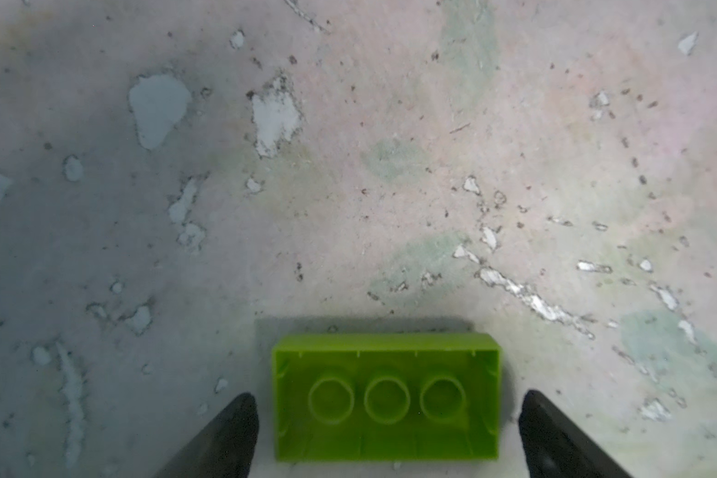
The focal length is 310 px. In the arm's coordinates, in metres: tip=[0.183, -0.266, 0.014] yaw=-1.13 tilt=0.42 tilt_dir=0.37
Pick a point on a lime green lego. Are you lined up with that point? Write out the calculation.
Lime green lego: pixel (387, 403)
Where the gripper would land: (383, 407)
Error right in the picture ≈ 0.001 m
Error up in the picture ≈ 0.004 m
Picture right, in the arm's axes = (cos(yaw), sin(yaw)) = (cos(-1.13), sin(-1.13)) = (0.427, -0.904)
Picture up, in the arm's axes = (-sin(yaw), cos(yaw)) = (0.904, 0.427)
Move = error right * picture right + error up * picture up = 0.001 * (0.427, -0.904) + 0.004 * (0.904, 0.427) = (0.004, 0.001) m
Target = tip + move = (0.183, -0.266) + (0.004, 0.001) = (0.187, -0.265) m
Length of the move = sqrt(0.004^2 + 0.001^2) = 0.004 m
Lined up (within 0.02 m)? 0.004 < 0.02, so yes
